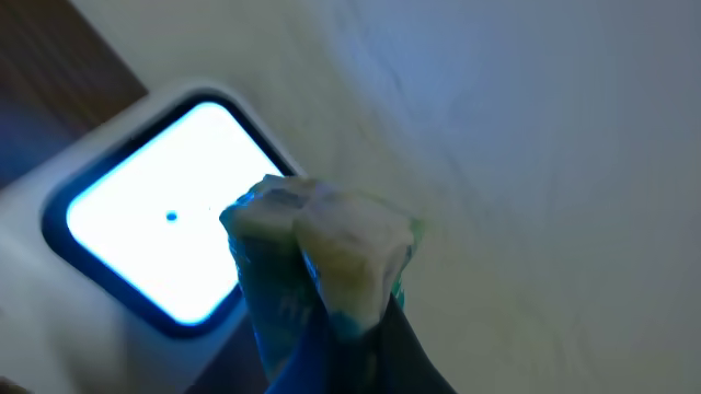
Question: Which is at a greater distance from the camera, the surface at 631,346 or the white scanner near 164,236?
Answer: surface at 631,346

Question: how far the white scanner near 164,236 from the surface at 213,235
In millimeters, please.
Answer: 18

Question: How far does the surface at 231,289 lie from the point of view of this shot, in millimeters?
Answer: 140

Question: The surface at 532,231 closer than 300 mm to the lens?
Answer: yes

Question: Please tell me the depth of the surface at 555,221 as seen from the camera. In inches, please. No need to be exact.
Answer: 7

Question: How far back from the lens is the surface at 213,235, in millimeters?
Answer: 139

